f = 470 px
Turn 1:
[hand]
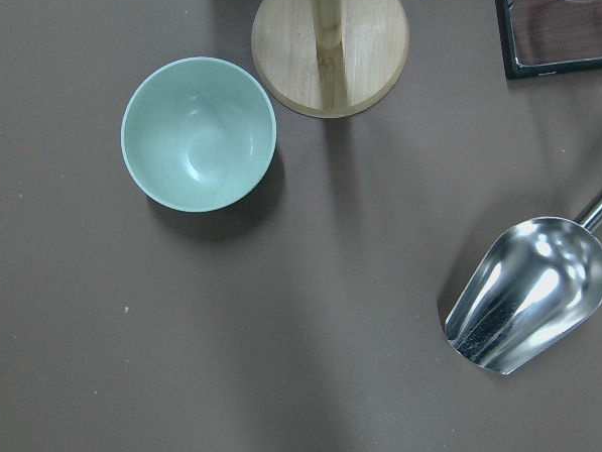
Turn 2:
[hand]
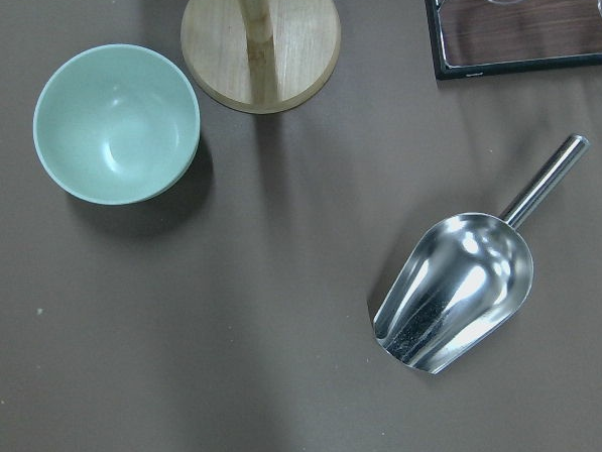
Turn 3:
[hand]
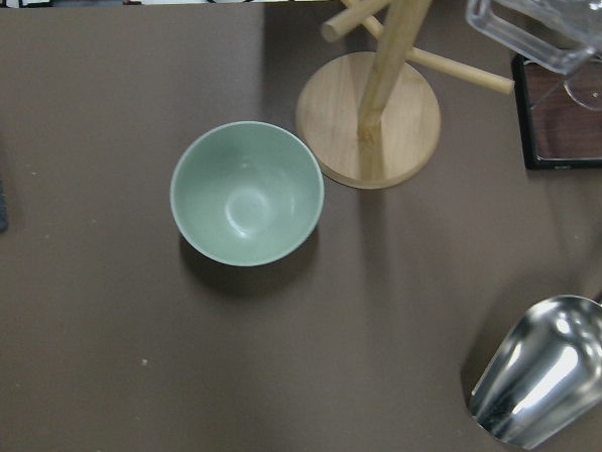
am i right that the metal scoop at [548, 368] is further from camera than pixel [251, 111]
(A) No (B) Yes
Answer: A
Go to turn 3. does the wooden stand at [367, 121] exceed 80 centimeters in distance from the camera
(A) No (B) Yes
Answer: A
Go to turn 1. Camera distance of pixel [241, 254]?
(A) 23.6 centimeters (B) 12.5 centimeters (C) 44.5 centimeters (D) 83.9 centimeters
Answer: C
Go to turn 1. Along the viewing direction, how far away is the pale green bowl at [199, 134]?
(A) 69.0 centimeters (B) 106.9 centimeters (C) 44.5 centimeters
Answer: C
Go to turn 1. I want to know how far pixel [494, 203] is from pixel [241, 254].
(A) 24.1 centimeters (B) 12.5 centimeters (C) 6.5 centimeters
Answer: A
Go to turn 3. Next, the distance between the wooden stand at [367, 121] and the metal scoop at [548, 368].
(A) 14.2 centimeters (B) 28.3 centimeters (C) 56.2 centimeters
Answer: B
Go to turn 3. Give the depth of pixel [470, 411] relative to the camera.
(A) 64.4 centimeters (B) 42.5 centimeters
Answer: B
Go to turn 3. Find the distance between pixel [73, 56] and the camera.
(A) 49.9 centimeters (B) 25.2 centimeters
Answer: A
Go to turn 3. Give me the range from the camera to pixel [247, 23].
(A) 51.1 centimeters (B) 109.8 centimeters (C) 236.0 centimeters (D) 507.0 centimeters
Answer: A
